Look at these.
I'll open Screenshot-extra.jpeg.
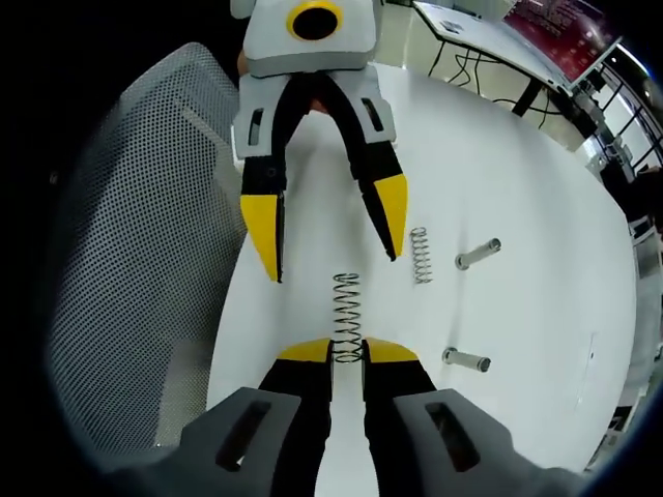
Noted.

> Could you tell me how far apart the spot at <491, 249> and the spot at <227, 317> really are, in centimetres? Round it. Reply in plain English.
I'd say 24 cm.
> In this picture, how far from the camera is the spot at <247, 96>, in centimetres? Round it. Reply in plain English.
10 cm from the camera.
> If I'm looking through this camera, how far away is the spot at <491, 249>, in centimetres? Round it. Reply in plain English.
Roughly 14 cm.
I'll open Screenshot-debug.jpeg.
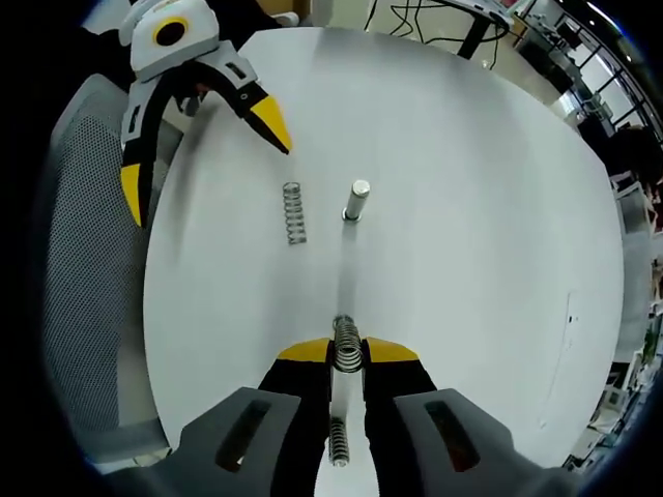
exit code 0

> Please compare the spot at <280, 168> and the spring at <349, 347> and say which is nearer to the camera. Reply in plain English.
Closer: the spring at <349, 347>
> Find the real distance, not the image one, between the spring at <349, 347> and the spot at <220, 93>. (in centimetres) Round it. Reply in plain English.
It comes to 21 cm.
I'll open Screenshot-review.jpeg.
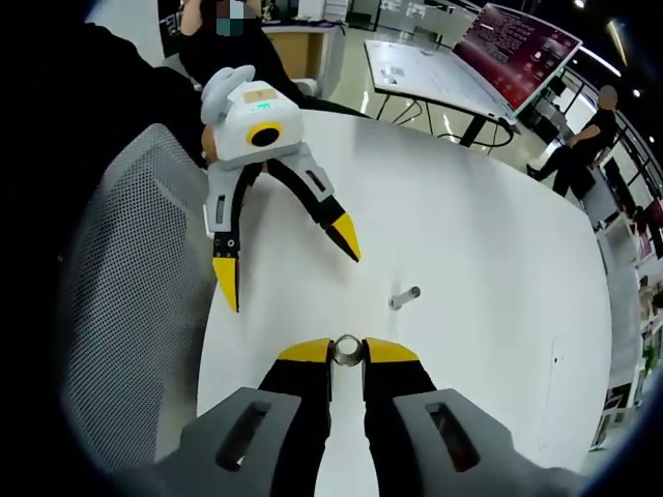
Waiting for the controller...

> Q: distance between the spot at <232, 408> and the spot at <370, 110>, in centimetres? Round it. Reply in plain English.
It's about 210 cm.
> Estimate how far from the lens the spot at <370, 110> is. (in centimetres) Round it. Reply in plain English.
Approximately 170 cm.
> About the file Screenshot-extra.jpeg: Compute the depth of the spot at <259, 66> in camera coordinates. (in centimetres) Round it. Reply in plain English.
Maybe 9 cm.
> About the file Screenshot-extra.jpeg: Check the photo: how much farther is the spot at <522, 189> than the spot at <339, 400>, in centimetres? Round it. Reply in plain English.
I'd say 8 cm.
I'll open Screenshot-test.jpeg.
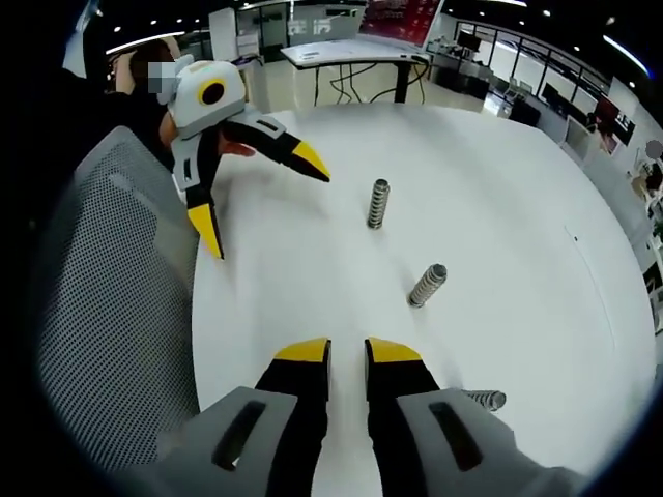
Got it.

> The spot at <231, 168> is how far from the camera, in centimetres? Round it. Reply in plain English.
Maybe 31 cm.
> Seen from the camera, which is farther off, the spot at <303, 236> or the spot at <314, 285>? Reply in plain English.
I think the spot at <303, 236>.
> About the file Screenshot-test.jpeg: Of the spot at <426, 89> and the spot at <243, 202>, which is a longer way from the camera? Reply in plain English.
The spot at <426, 89> is further.
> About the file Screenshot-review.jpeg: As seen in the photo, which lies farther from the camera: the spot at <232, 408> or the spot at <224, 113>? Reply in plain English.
The spot at <224, 113> is deeper.
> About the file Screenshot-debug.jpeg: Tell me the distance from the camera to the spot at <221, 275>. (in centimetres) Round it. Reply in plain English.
It's about 17 cm away.
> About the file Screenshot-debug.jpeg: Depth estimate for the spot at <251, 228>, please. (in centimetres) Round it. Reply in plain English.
18 cm.
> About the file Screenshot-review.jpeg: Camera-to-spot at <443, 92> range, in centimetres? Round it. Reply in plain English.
Its depth is about 25 cm.
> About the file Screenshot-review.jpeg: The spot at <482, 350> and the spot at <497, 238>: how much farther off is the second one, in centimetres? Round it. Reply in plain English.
Around 9 cm deeper.
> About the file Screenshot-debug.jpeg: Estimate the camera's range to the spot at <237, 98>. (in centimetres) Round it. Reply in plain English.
Looks like 13 cm.
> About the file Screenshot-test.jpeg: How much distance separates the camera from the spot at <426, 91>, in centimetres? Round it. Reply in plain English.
290 cm or so.
